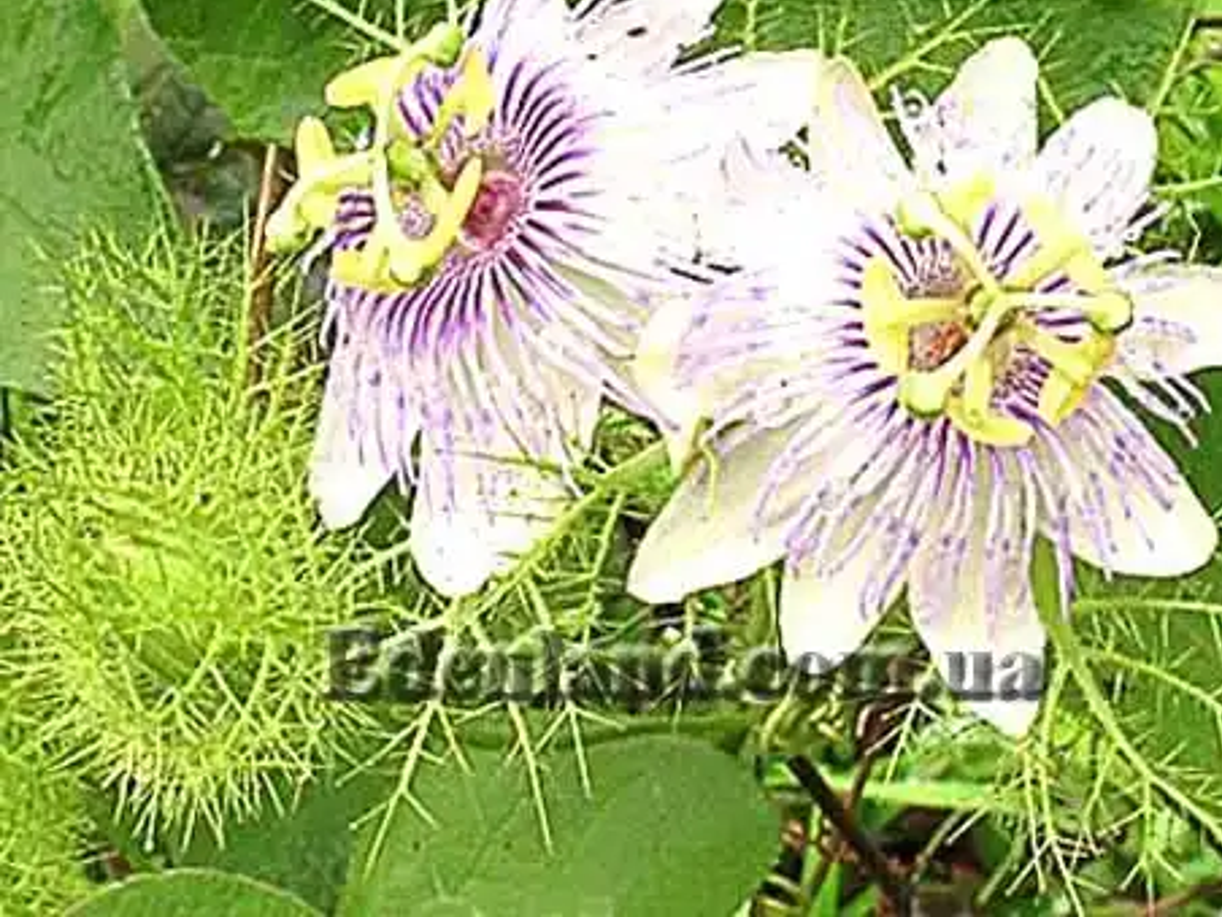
The camera's distance to the spot at (398, 350) comes out to thirty-two centimetres.
Measured point to point, the spot at (455, 317) and the passionflower bloom near (944, 374) are four centimetres apart.
From the lens, the passionflower bloom near (944, 374) is about thirty centimetres away.
In the real scene, the spot at (712, 469) and the spot at (598, 412) are separated by one centimetre, point to point.
The spot at (712, 469) sits thirty-one centimetres from the camera.
